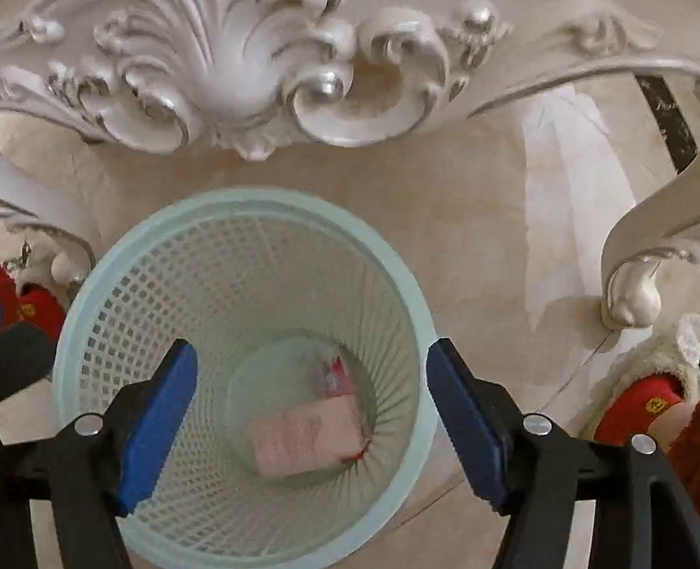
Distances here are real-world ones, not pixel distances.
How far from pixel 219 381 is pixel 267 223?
0.741ft

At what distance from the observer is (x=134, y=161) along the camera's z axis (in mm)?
607

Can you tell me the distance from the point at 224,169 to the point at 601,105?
25.68 inches

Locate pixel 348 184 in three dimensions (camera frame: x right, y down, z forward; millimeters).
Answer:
(-1, -136, 533)

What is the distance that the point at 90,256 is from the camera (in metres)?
0.45

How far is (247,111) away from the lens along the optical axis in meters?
0.18

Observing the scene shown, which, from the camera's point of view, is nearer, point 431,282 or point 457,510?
point 457,510

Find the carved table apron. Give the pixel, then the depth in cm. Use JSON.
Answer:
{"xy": [242, 62], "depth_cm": 15.4}

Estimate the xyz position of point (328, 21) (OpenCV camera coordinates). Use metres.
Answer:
(-0.007, -0.108, 0.139)

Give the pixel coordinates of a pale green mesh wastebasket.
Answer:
(92,309)

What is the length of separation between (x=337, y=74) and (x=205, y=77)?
2.47 inches

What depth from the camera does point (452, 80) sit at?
0.543 feet

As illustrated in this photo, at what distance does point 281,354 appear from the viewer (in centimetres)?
43.9

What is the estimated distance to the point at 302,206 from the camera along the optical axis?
249 millimetres

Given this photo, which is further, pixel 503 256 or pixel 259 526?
pixel 503 256

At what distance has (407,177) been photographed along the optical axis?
52.7cm

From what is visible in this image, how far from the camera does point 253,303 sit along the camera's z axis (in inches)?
14.71

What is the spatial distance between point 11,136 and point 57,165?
1.105ft

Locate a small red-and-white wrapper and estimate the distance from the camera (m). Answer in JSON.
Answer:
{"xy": [337, 375], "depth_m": 0.420}

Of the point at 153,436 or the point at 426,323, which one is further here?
the point at 426,323

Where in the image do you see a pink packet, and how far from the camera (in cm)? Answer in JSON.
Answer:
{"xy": [307, 433], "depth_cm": 36.6}
